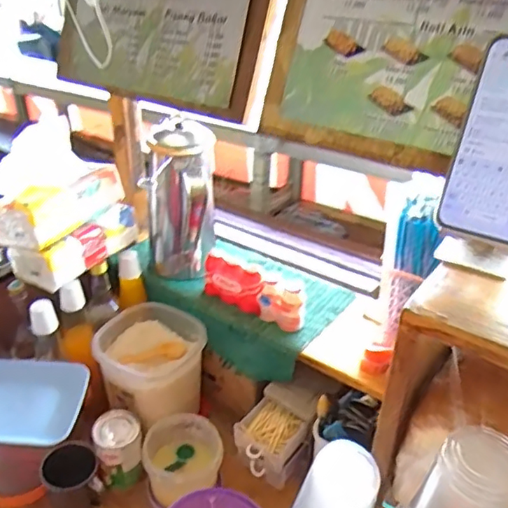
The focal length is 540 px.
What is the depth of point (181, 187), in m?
0.867
